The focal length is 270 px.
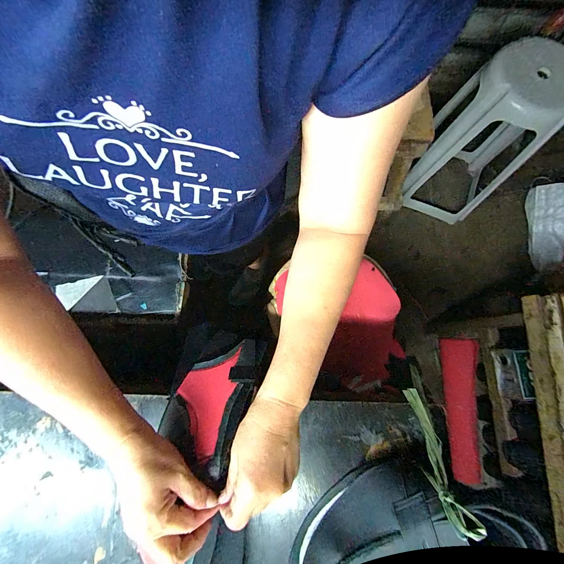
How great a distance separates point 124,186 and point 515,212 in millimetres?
1646

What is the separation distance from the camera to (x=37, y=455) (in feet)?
1.272

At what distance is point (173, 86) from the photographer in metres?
0.160

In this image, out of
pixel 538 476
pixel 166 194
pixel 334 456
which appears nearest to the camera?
pixel 166 194

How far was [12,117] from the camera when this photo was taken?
166mm

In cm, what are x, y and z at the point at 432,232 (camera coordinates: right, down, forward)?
(72.2, -23.7, 130.1)

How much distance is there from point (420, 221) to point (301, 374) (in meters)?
1.276

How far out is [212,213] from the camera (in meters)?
0.322

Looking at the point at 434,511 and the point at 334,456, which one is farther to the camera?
the point at 334,456

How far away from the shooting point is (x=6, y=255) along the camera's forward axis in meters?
0.252

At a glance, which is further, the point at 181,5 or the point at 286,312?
the point at 286,312

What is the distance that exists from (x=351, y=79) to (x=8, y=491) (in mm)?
621

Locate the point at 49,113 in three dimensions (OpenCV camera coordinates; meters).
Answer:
(-0.144, -0.104, 0.168)

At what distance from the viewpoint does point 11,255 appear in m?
0.257

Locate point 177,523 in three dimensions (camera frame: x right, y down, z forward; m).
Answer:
(-0.096, 0.222, 0.250)

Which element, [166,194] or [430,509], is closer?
[166,194]

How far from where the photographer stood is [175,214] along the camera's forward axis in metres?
0.298

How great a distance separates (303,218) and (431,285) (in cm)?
111.2

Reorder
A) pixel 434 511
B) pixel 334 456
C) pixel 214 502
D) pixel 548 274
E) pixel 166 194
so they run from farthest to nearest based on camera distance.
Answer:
pixel 548 274
pixel 334 456
pixel 434 511
pixel 214 502
pixel 166 194

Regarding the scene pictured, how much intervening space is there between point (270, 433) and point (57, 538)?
372 mm

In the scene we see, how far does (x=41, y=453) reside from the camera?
1.272 feet

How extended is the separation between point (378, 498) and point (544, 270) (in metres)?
1.317

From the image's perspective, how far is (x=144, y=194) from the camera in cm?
24.1
